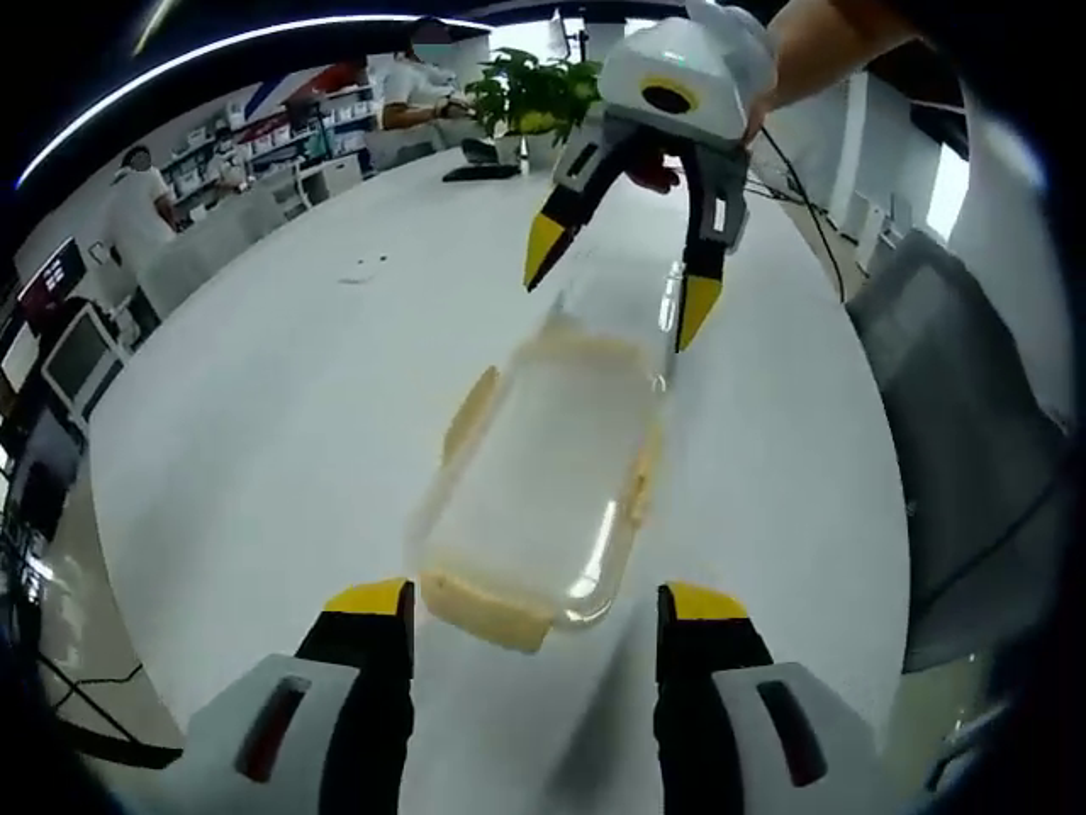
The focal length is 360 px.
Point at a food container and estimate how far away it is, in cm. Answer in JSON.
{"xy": [530, 517], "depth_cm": 18.4}
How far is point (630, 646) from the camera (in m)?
0.14
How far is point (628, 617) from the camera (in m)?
0.15
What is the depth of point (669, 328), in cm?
28.1
